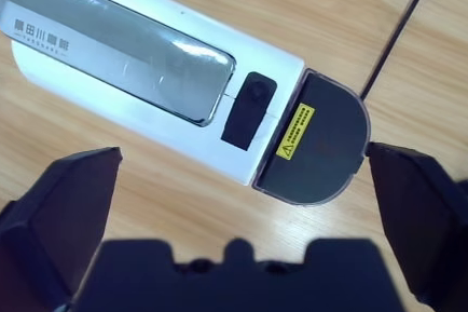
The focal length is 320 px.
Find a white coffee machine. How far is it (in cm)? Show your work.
Pixel: (149, 70)
Edge pixels: (146, 135), (204, 15)
Apparent size = sqrt((204 - 146)^2 + (135 - 15)^2) = 133 px
Physical size: about 9.3 cm
Depth = focal length * physical size / apparent size = 320 * 9.3 / 133 = 22.4 cm
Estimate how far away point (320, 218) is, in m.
0.42
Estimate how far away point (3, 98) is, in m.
0.44
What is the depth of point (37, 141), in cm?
44.2
